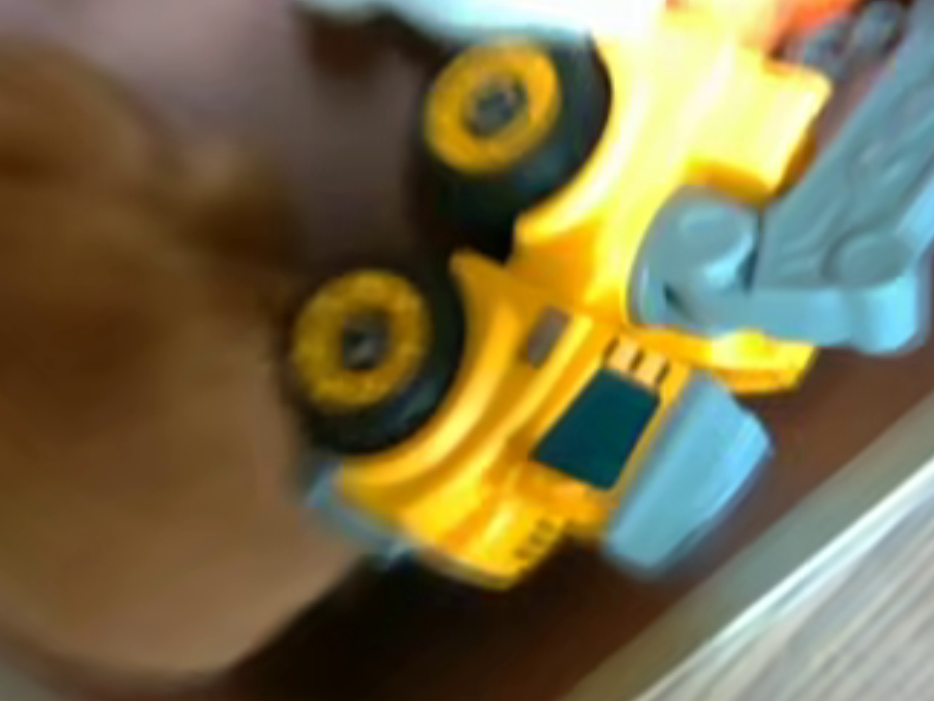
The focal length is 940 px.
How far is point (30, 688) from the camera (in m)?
0.15
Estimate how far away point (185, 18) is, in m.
0.18
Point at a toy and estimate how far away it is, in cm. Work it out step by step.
Location: (514, 385)
Edge pixels: (654, 30), (715, 520)
Size in pixels = √((715 - 654)² + (520 - 30)²) = 494 px
Real size ≈ 7.7 cm
Depth = focal length × real size / size in pixels = 940 × 7.7 / 494 = 14.7 cm
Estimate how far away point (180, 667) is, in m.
0.17
